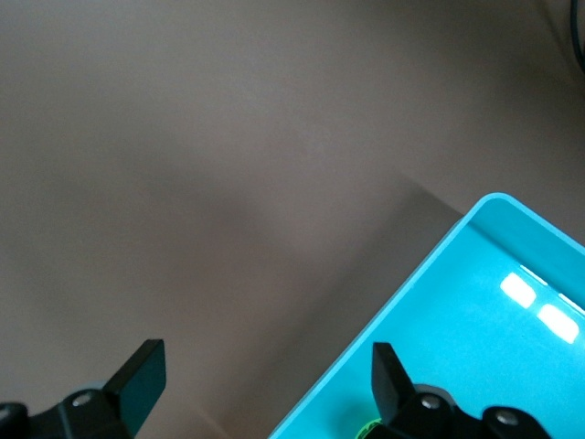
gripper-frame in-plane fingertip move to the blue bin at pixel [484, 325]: Right 19.3 cm, down 5.8 cm.
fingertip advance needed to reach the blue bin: 16.2 cm.
